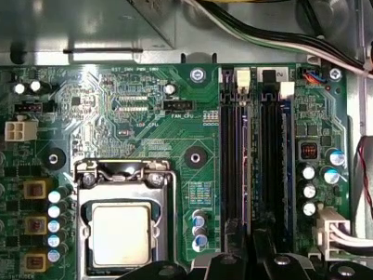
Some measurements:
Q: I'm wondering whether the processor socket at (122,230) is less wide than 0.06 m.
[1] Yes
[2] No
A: 1
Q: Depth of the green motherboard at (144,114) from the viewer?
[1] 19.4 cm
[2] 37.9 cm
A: 1
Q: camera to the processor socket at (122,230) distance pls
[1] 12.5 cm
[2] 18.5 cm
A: 2
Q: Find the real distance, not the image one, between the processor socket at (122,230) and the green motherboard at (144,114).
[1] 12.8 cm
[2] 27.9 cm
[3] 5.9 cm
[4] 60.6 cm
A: 3
